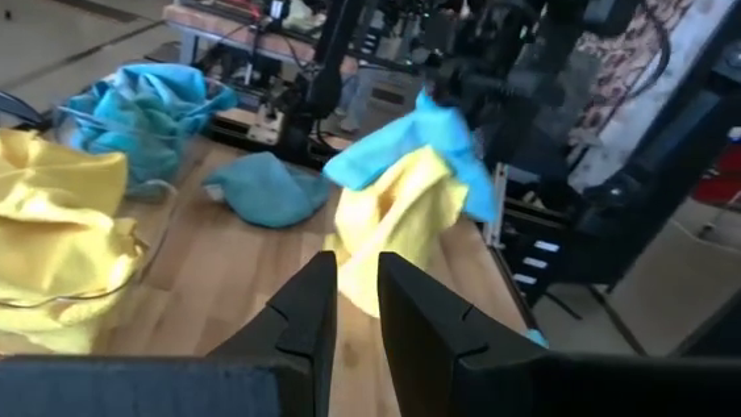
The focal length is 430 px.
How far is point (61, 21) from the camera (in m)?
3.851
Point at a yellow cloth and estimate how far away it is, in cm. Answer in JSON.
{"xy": [13, 241], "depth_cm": 29.7}
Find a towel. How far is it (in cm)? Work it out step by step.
Position in the image: (274, 195)
Opposite edges: (217, 169), (313, 212)
Apparent size = sqrt((313 - 217)^2 + (212 - 169)^2) = 105 px
Real size: about 15.1 cm
Distance from the camera = focal length * real size / apparent size = 430 * 15.1 / 105 = 61.8 cm
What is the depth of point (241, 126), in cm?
81.2
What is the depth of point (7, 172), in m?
0.336
